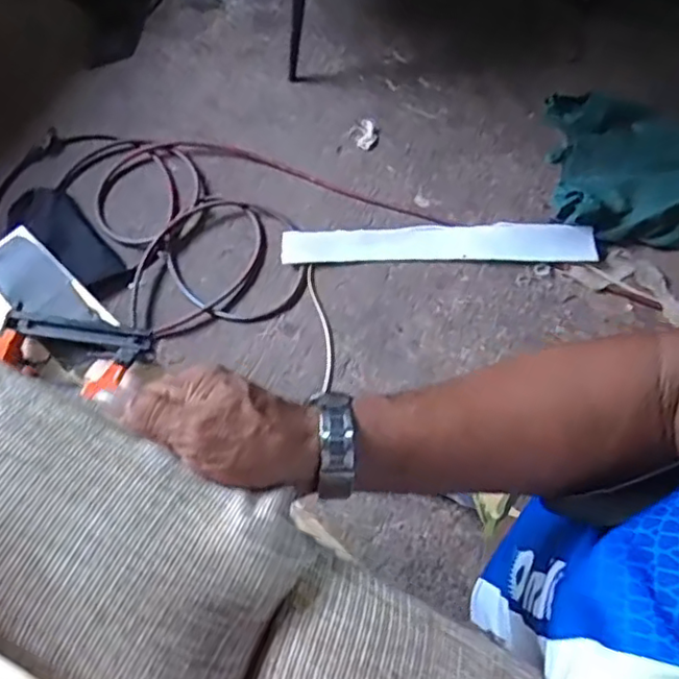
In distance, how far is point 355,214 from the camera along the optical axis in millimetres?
1457

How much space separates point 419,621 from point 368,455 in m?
0.090

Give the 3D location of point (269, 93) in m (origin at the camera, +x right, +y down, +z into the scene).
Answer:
(-0.167, -0.588, 1.546)

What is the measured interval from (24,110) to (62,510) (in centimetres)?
146.0

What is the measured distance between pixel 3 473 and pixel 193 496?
98 millimetres

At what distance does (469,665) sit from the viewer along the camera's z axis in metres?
0.349

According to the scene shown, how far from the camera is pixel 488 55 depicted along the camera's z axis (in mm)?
1653

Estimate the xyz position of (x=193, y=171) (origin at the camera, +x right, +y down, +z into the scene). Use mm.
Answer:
(-331, -381, 1473)

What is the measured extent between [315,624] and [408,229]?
1.183 meters

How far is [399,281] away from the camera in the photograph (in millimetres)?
1439

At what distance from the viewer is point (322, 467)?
369 millimetres

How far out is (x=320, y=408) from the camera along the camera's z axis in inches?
15.01

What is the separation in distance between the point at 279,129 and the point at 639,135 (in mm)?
836

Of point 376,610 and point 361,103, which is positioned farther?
point 361,103

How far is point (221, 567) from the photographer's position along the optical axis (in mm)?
339

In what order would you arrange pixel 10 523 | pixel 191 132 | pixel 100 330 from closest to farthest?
pixel 10 523
pixel 100 330
pixel 191 132

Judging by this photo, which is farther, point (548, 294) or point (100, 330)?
point (548, 294)

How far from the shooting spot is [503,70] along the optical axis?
1.660 metres

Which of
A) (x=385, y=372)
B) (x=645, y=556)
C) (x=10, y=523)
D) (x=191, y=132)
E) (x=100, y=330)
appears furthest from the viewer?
(x=191, y=132)

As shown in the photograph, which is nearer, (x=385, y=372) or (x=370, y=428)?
(x=370, y=428)

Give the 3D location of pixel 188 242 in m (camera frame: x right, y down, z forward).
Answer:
(-0.333, -0.214, 1.438)

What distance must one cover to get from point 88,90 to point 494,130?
3.174 feet

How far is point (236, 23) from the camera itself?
5.204 ft
